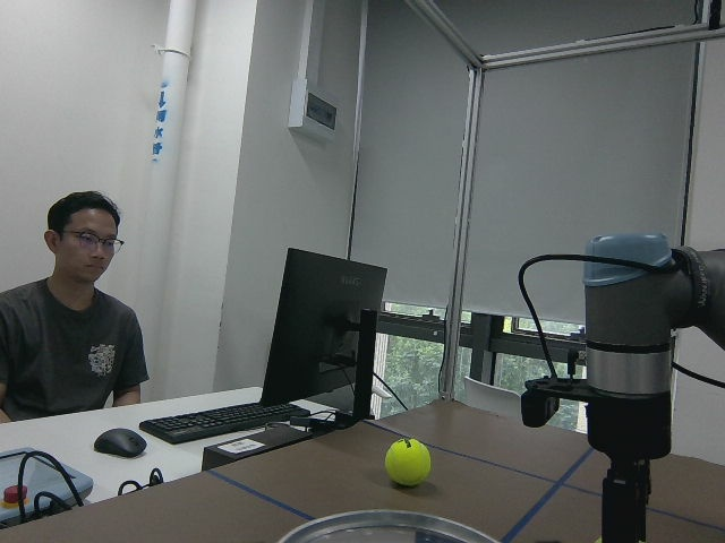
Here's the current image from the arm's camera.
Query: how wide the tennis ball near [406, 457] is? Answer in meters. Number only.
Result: 0.064
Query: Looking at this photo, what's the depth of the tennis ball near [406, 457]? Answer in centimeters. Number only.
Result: 76.3
